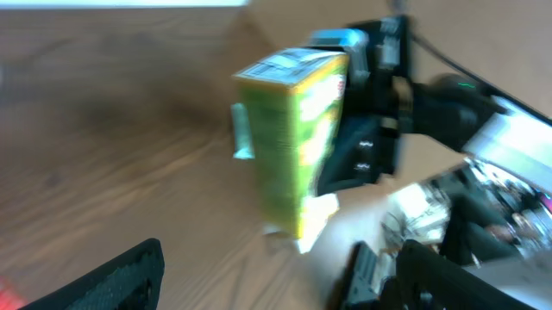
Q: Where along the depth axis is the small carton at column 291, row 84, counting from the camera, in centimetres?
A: Roughly 12.6 centimeters.
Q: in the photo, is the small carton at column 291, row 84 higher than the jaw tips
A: Yes.
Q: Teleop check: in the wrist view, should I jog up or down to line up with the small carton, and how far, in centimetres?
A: Up by 4.5 centimeters.
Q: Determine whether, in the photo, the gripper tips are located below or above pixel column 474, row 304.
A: Above.
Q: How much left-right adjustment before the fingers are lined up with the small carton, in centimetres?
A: Right by 0.7 centimeters.
